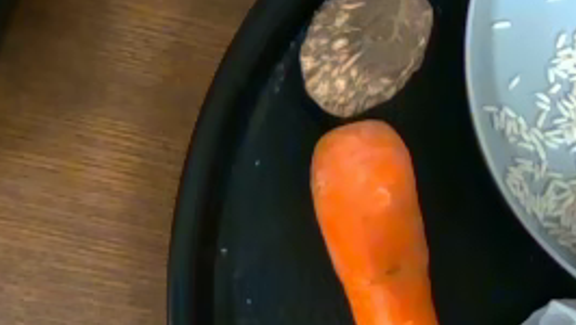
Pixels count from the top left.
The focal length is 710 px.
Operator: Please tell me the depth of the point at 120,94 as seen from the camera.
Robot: 25.1cm
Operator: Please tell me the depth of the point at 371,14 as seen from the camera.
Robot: 24.2cm
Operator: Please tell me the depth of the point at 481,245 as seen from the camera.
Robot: 26.3cm
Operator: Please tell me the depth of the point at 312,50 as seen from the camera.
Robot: 24.4cm
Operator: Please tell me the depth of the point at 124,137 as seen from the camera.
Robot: 24.9cm
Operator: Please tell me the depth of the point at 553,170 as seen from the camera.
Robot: 26.4cm
